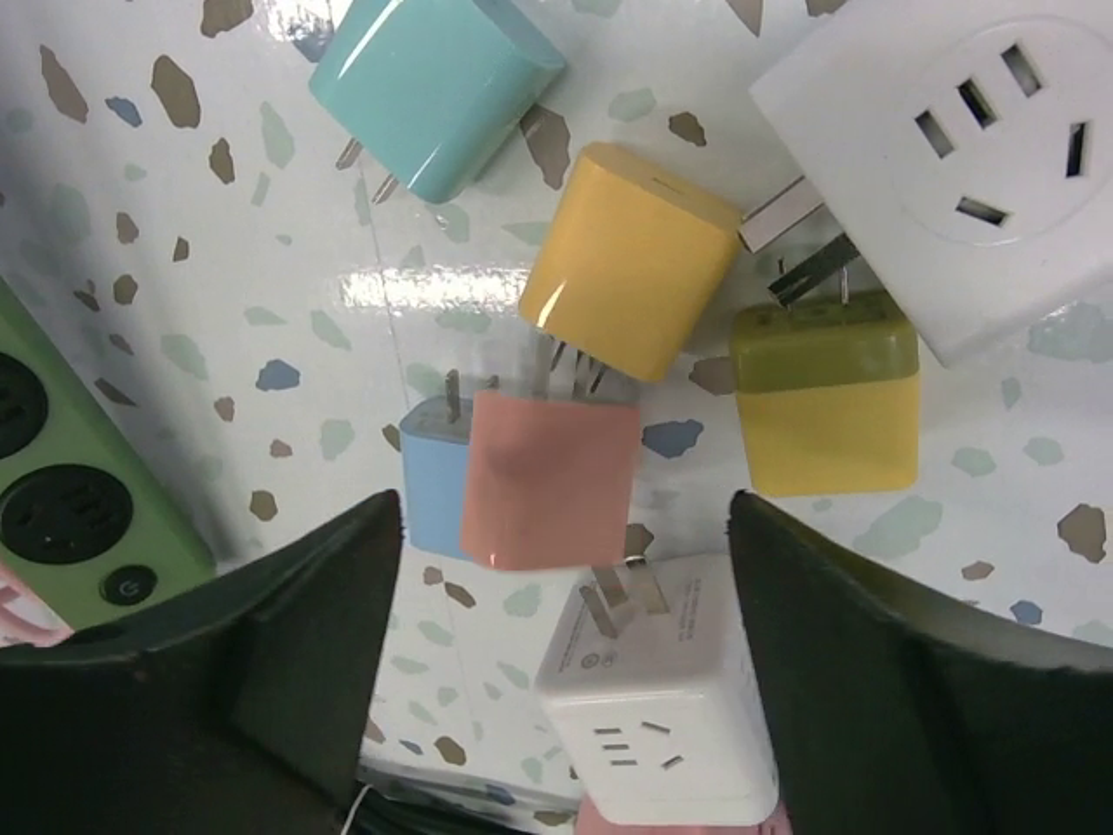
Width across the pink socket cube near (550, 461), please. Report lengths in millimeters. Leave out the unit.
44
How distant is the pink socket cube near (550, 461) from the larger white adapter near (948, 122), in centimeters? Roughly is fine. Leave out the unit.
11
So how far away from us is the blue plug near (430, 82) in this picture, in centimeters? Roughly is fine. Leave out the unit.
15
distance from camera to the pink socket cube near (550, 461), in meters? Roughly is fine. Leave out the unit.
0.18
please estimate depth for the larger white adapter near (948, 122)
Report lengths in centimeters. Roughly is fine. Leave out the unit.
10
